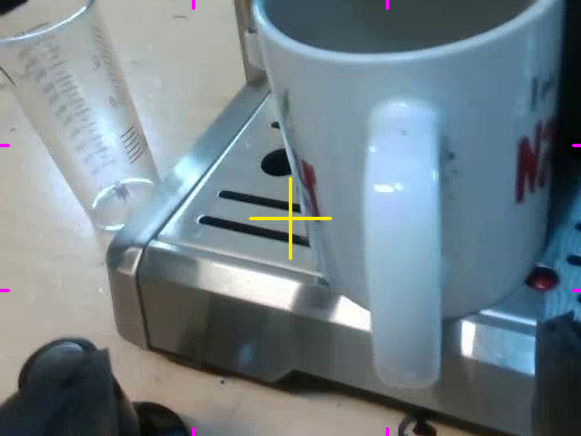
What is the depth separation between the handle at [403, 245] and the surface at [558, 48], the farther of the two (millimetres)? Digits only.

30

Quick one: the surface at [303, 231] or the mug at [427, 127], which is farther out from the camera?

surface at [303, 231]

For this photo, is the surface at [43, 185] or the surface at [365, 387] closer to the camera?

surface at [365, 387]

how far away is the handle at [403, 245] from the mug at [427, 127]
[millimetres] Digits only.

31

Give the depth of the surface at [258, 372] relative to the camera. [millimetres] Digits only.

275

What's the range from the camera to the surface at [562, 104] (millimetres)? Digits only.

284

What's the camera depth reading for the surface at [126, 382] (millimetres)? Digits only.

300

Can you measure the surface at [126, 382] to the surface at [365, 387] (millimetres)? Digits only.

106

